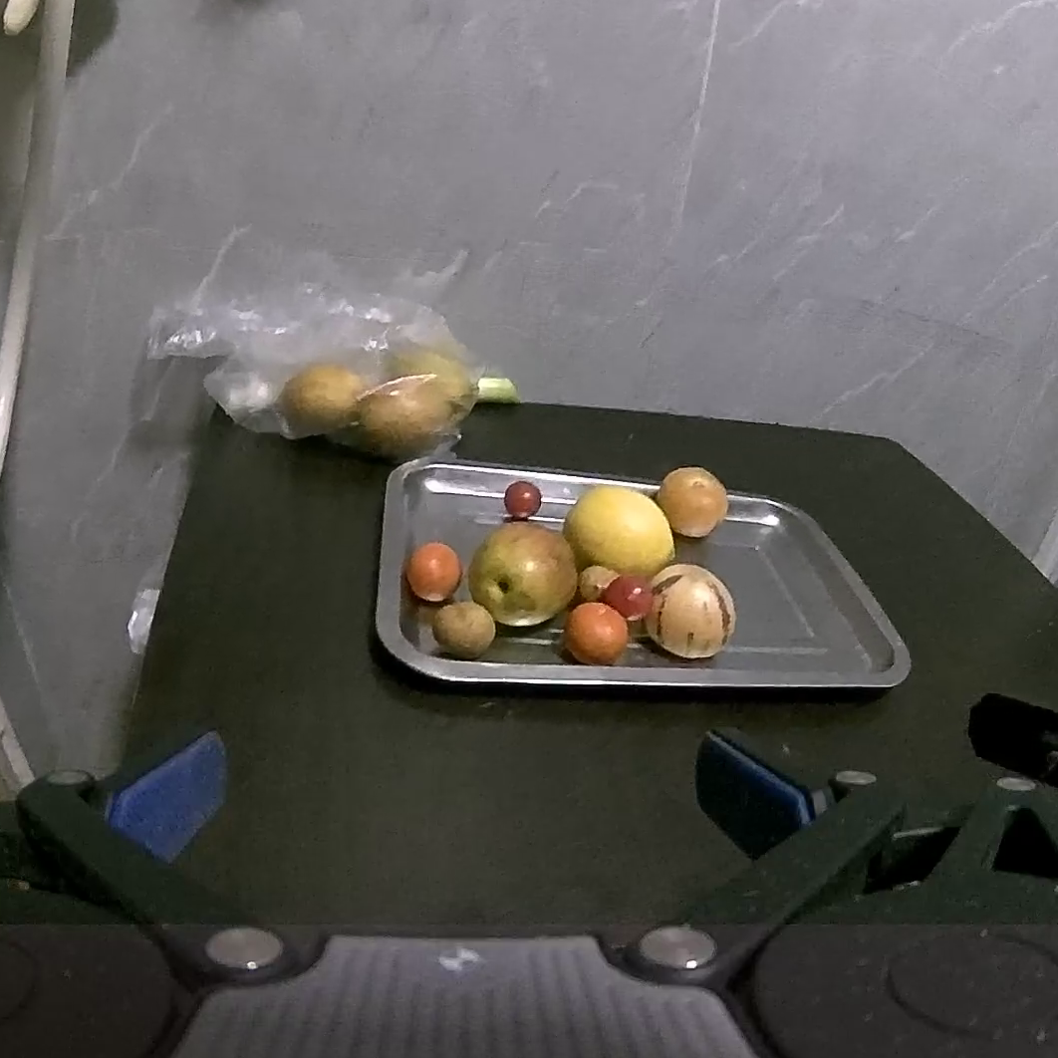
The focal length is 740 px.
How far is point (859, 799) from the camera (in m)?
0.09
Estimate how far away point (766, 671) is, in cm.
36.2
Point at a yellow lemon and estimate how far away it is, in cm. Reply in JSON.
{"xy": [618, 528], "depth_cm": 39.6}
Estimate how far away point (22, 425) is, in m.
0.56
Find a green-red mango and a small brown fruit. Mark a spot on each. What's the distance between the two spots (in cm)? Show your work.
Green-red mango: at (521, 575), depth ≈ 34.9 cm
Small brown fruit: at (463, 630), depth ≈ 34.8 cm
Gap across the image ≈ 3.7 cm
Depth gap = 34.9 - 34.8 = 0.1 cm
Distance = √(gap across the image² + depth gap²) = √(3.7² + 0.1²) = 3.7 cm
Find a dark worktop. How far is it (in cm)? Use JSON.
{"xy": [297, 662], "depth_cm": 34.5}
